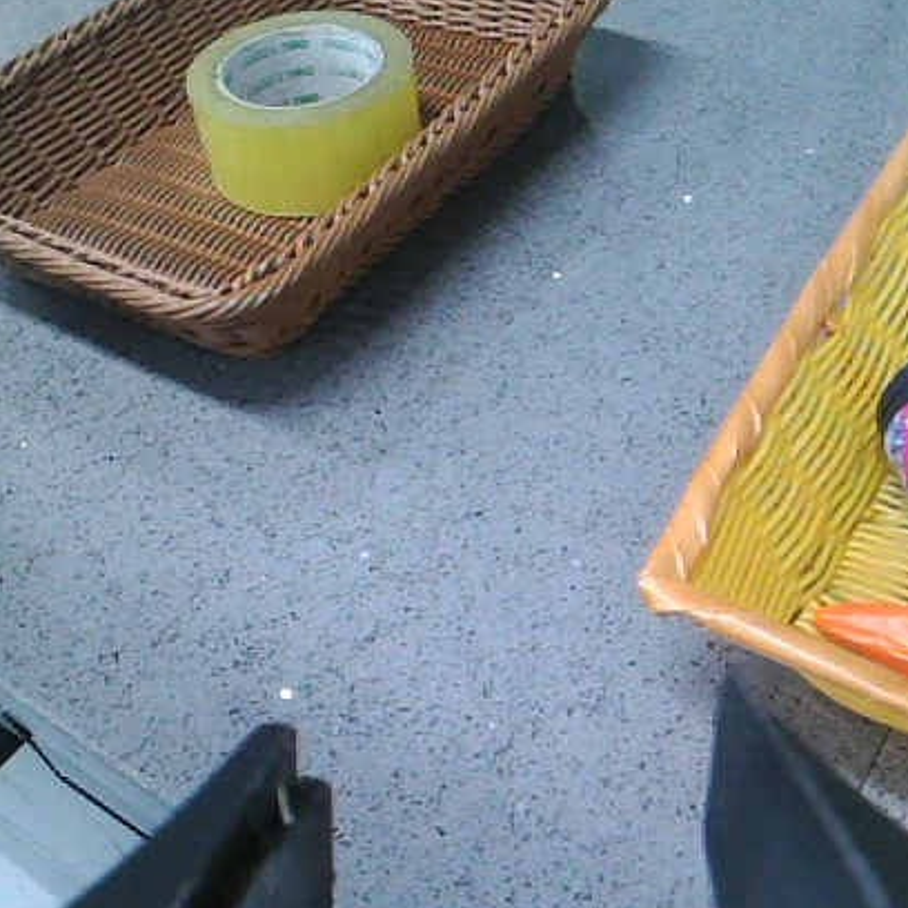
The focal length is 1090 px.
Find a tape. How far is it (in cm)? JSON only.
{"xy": [281, 99], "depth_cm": 55.3}
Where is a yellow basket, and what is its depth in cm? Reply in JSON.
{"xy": [795, 521], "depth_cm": 36.3}
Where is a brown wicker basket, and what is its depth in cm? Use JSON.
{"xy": [63, 163], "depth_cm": 57.7}
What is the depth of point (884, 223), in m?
0.42
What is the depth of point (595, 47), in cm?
64.9
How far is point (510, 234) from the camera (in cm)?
53.8
